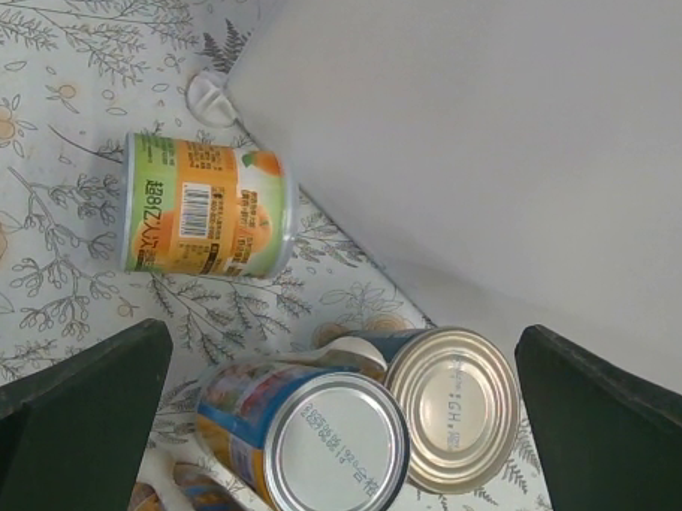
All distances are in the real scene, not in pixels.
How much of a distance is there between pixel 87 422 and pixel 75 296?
24.3cm

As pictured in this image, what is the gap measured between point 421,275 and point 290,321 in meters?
0.090

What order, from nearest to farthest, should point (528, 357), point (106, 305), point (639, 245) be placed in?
point (528, 357) < point (639, 245) < point (106, 305)

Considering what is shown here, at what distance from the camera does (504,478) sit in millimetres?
433

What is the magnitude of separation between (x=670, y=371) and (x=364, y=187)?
0.186m

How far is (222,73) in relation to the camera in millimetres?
377

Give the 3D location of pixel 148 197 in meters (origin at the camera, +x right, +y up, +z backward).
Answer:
(-0.092, 0.028, -0.281)

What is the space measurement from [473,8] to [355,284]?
0.232 meters

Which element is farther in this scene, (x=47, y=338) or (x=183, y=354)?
(x=183, y=354)

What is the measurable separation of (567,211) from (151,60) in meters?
0.267

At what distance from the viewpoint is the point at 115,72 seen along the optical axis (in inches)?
13.96

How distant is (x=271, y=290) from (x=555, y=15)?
0.246 m

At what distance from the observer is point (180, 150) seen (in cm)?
29.7

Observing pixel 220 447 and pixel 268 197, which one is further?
pixel 268 197

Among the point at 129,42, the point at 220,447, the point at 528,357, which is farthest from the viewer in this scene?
the point at 129,42

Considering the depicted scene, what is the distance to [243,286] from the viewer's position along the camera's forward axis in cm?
37.0

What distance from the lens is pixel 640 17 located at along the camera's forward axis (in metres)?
0.166

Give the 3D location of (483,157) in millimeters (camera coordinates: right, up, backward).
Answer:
(63, 43, -253)

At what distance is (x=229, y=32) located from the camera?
0.389 m

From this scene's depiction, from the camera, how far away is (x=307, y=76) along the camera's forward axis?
28.8 centimetres

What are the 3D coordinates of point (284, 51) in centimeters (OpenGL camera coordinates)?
(-2.7, 10.0, -28.5)

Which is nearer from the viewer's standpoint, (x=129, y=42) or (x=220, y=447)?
(x=220, y=447)

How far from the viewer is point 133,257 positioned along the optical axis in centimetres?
29.1
